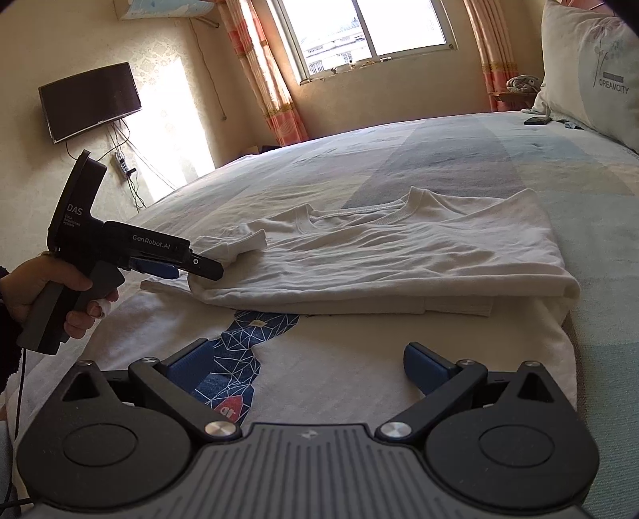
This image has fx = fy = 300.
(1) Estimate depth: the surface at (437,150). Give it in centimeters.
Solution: About 50.9 cm.
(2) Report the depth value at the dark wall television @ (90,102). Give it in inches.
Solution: About 49.6 in.
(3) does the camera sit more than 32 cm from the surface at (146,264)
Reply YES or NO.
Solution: NO.
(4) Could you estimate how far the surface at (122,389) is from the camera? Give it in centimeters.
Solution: About 7.6 cm.
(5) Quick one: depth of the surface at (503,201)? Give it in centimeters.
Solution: About 23.8 cm.
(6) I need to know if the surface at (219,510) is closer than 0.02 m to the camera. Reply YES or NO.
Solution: NO.
